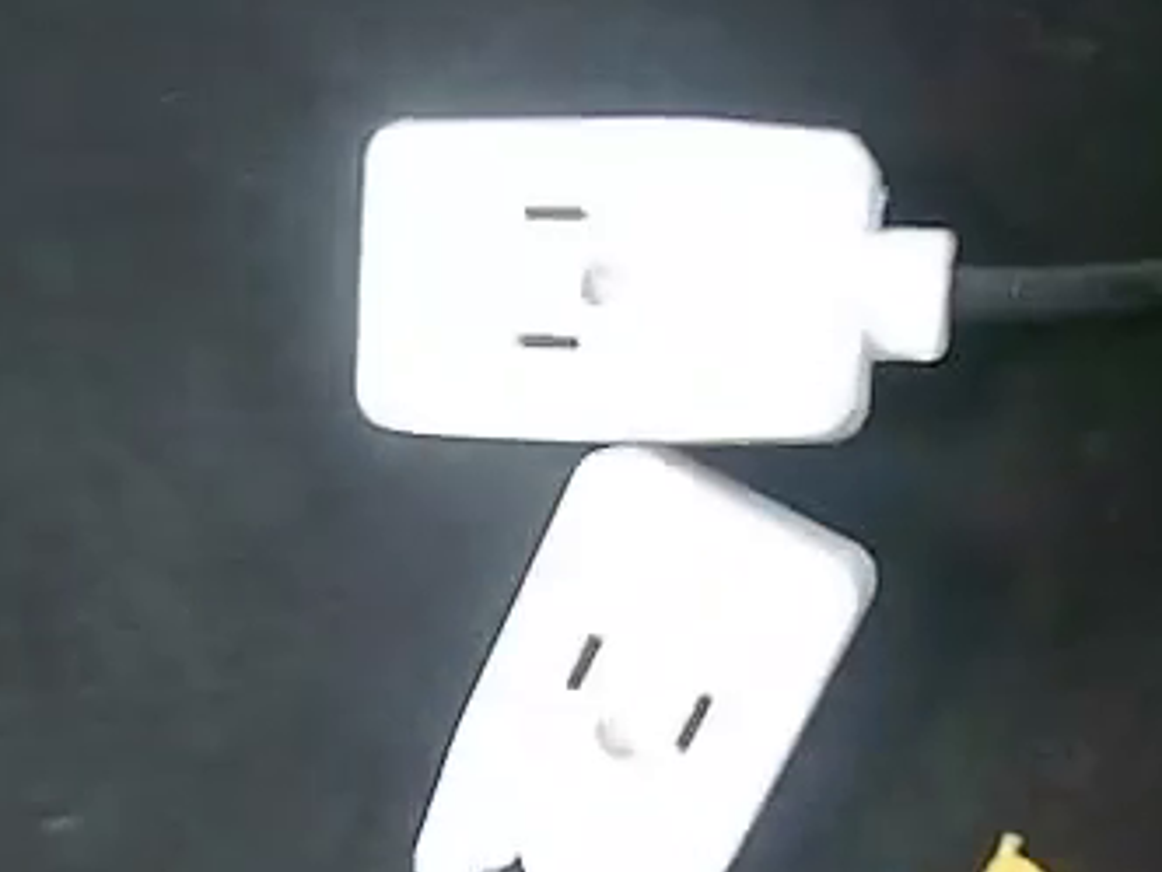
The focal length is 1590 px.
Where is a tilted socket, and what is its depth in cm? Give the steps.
Location: (645, 709)
Opposite edges: (481, 671), (760, 811)
Size in pixels = sqrt((760 - 481)**2 + (811 - 671)**2) = 312 px
Physical size ~ 3.1 cm
Depth = focal length * physical size / size in pixels = 1590 * 3.1 / 312 = 15.8 cm
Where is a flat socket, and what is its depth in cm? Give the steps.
Location: (621, 278)
Opposite edges: (358, 280), (953, 280)
Size in pixels = 953 - 358 = 595 px
Physical size ~ 5.9 cm
Depth = focal length * physical size / size in pixels = 1590 * 5.9 / 595 = 15.8 cm
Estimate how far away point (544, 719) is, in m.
0.16
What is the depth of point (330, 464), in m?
0.18
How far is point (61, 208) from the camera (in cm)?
19.0
